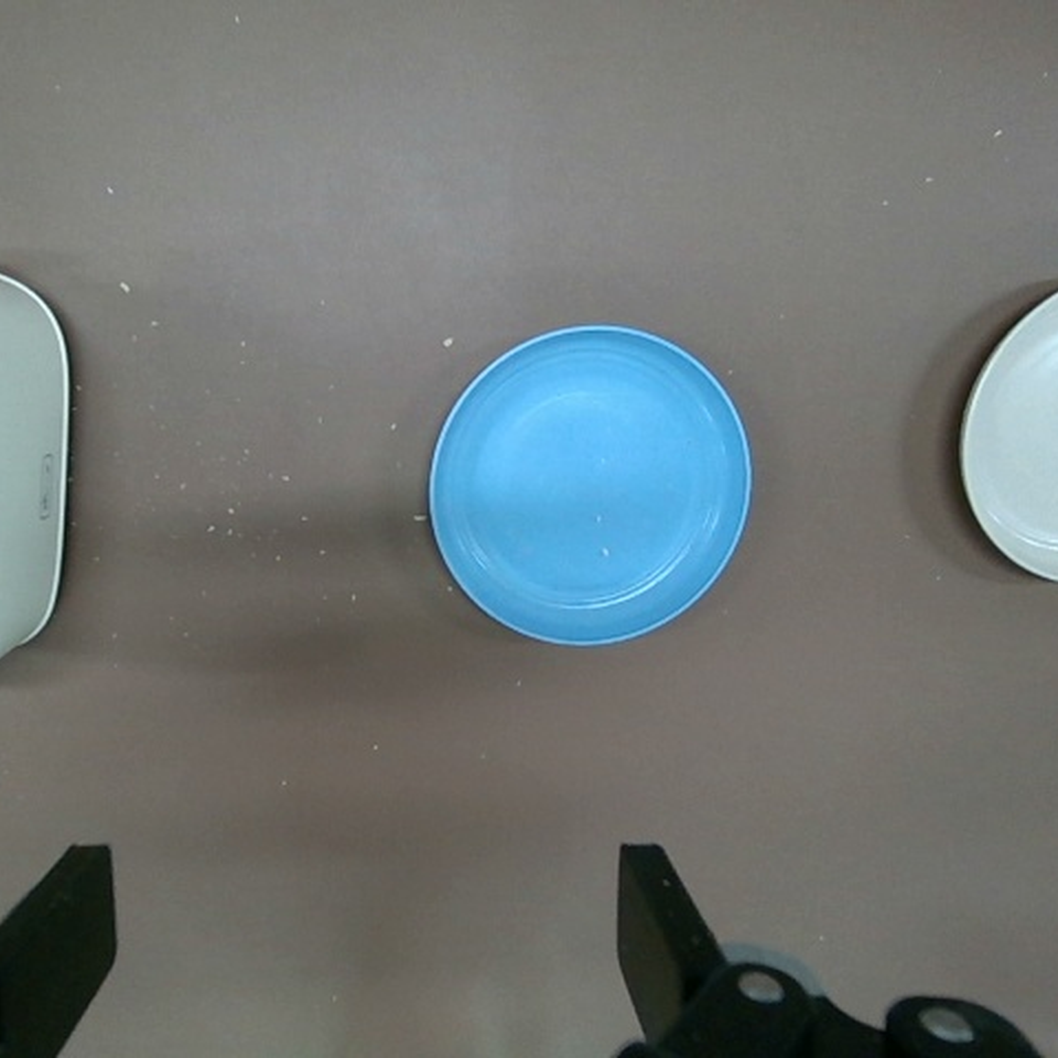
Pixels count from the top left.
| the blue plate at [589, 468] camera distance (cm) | 54.2 |
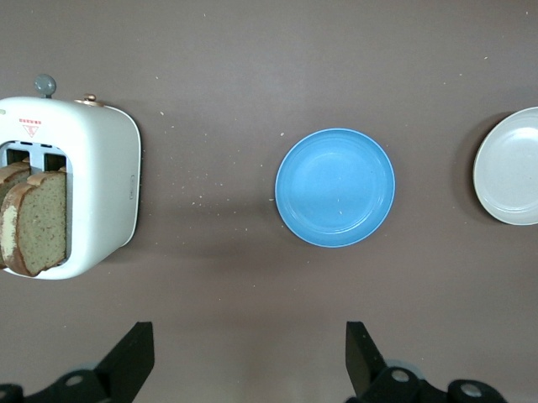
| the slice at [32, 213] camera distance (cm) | 33.5 |
